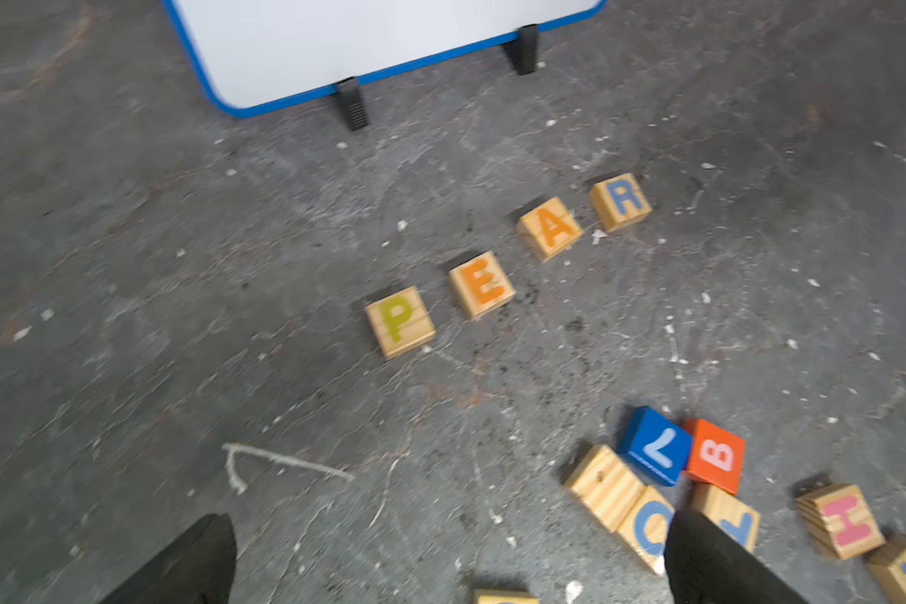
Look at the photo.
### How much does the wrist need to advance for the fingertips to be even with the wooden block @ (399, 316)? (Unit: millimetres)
158 mm more.

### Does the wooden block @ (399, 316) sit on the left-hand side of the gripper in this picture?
yes

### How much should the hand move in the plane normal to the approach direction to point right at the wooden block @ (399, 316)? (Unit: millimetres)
You'd move 28 mm left and 38 mm down.

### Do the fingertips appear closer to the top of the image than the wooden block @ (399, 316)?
No.

